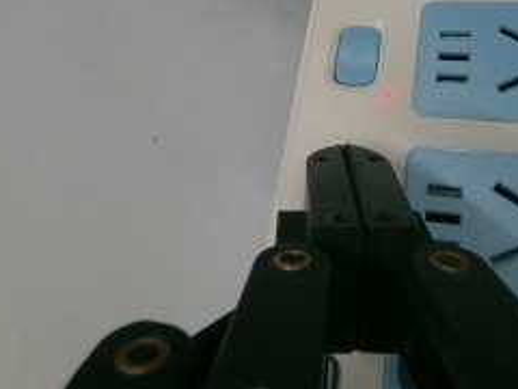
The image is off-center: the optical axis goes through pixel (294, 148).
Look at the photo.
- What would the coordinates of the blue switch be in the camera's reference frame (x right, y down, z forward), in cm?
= (1.7, -2.5, 12.6)
